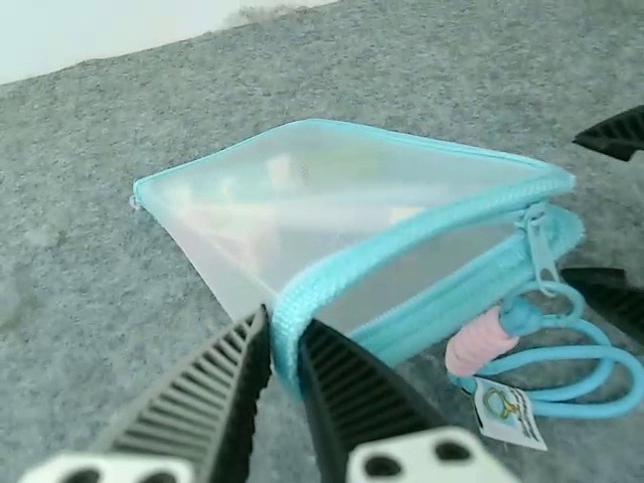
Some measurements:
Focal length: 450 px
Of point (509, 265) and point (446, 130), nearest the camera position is point (509, 265).
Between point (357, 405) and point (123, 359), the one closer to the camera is point (357, 405).
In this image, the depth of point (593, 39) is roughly 33.9 centimetres.
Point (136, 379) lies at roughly 23.1 centimetres from the camera.
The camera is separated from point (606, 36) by 33.9 centimetres.
